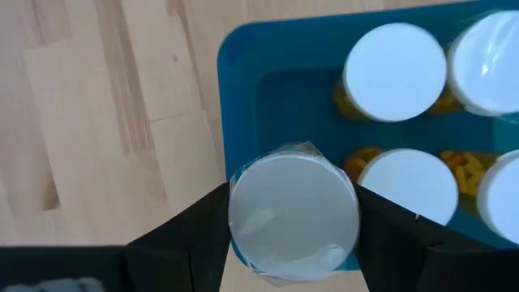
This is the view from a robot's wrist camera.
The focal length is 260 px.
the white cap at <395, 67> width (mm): 45
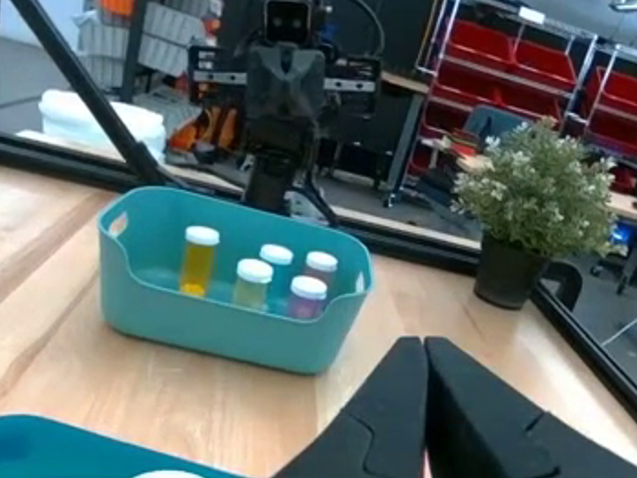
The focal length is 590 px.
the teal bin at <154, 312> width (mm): 180
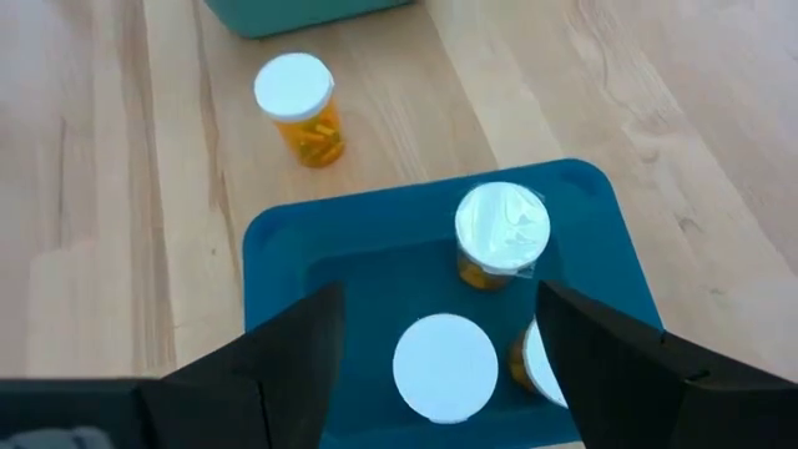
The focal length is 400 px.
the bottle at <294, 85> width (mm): 41
